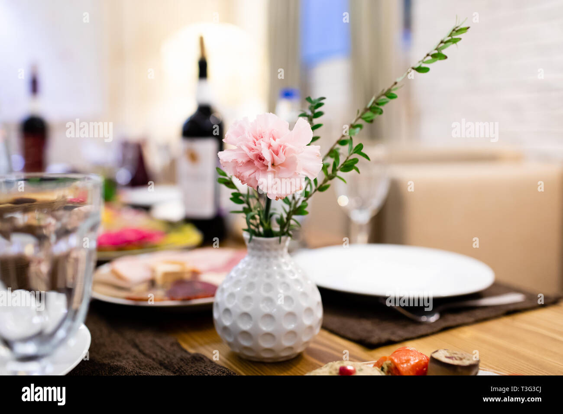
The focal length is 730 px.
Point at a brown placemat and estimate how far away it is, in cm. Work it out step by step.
Location: (139, 345)
Edge pixels: (90, 333), (234, 373)
Size in pixels = √((234 − 90)² + (373 − 333)²) = 149 px
Actual size ≈ 15.4 cm
Depth = focal length × actual size / size in pixels = 730 × 15.4 / 149 = 75.4 cm
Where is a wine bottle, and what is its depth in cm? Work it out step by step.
Location: (202, 160)
Edge pixels: (200, 37), (207, 241)
Size in pixels = √((207 − 200)² + (241 − 37)²) = 204 px
Actual size ≈ 34.3 cm
Depth = focal length × actual size / size in pixels = 730 × 34.3 / 204 = 122.7 cm
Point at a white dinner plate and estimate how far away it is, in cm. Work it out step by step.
Location: (394, 271)
Edge pixels: (296, 260), (493, 276)
Size in pixels = √((493 − 296)² + (276 − 260)²) = 198 px
Actual size ≈ 25.6 cm
Depth = focal length × actual size / size in pixels = 730 × 25.6 / 198 = 94.4 cm
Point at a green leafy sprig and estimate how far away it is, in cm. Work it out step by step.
Location: (334, 155)
Edge pixels: (246, 231), (464, 21)
Size in pixels = √((464 − 246)² + (231 − 21)²) = 303 px
Actual size ≈ 29.6 cm
Depth = focal length × actual size / size in pixels = 730 × 29.6 / 303 = 71.3 cm
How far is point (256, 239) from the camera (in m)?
0.724
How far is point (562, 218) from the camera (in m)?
1.598
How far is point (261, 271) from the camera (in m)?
0.720
